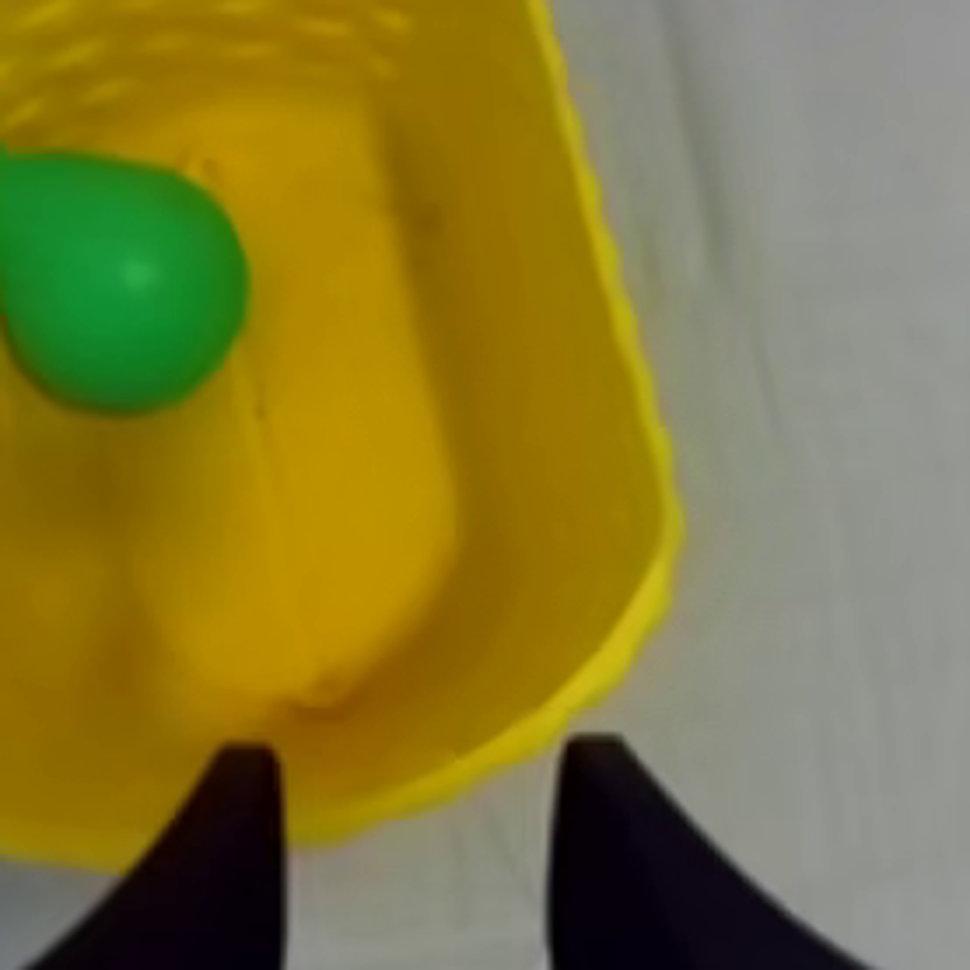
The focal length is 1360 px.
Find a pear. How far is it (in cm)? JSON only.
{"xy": [106, 281], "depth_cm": 33.7}
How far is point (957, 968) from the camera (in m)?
0.37
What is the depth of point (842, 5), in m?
0.41
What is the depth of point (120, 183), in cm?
34.2
